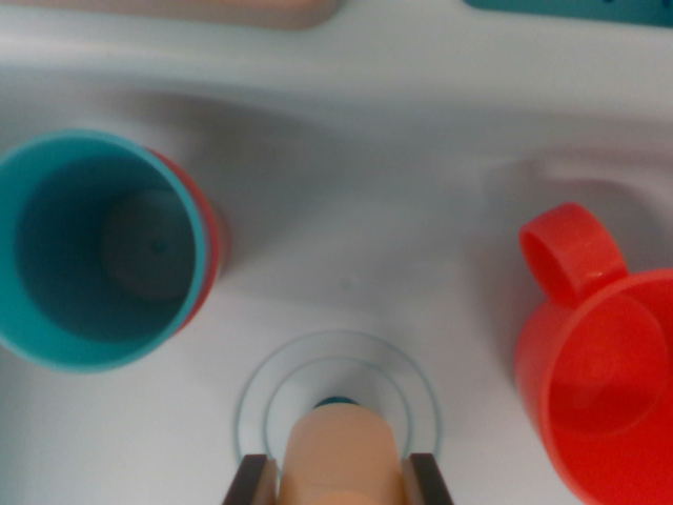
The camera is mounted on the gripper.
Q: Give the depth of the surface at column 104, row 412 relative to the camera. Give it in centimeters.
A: 18.3
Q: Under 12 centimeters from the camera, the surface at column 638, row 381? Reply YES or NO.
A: NO.
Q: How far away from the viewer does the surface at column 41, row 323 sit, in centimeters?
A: 12.2
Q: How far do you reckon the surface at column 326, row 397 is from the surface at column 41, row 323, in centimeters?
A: 8.8
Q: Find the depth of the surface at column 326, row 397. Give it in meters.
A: 0.187
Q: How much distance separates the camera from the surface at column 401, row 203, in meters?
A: 0.182
